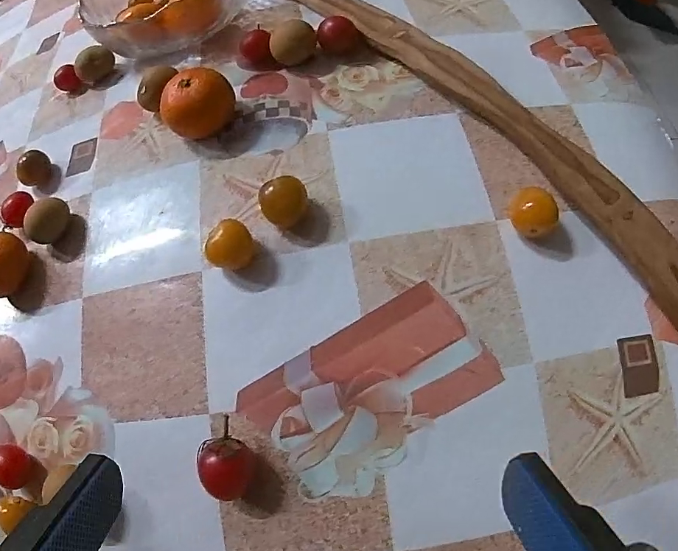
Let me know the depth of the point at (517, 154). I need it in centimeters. 20 centimeters
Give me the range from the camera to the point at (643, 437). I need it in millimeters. 149 millimeters
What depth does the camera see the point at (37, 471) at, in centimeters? 17 centimeters
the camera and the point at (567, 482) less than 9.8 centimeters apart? nope
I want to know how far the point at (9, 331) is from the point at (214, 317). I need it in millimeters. 126 millimeters
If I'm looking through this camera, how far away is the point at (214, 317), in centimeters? 19 centimeters
